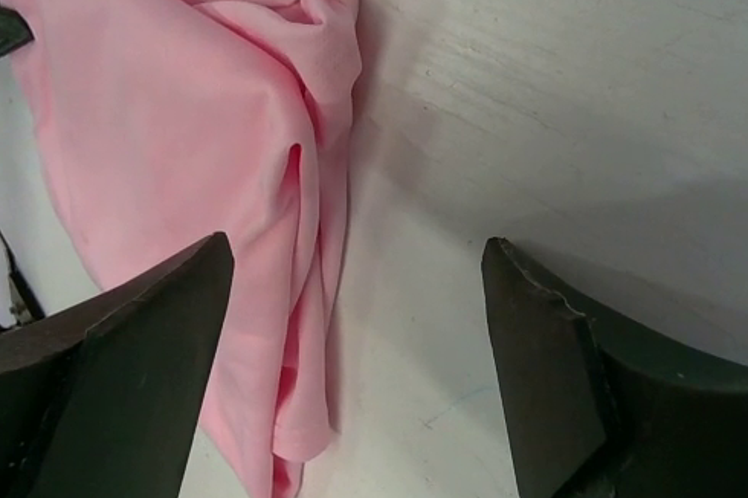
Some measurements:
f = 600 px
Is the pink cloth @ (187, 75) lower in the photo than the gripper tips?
No.
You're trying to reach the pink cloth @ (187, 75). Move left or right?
For the pink cloth @ (187, 75), it's left.
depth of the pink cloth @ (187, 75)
0.194 metres or so.
